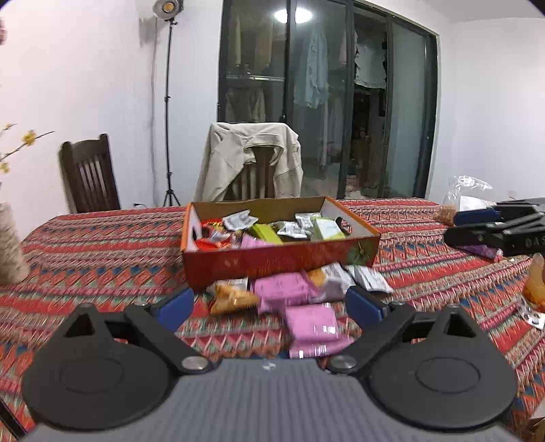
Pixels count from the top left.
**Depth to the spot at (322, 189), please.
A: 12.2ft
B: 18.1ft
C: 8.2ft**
C: 8.2ft

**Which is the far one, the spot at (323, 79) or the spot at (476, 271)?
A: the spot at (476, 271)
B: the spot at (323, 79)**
B: the spot at (323, 79)

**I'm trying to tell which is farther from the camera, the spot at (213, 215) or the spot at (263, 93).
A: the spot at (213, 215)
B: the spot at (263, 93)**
B: the spot at (263, 93)

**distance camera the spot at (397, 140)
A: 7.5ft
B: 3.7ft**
A: 7.5ft

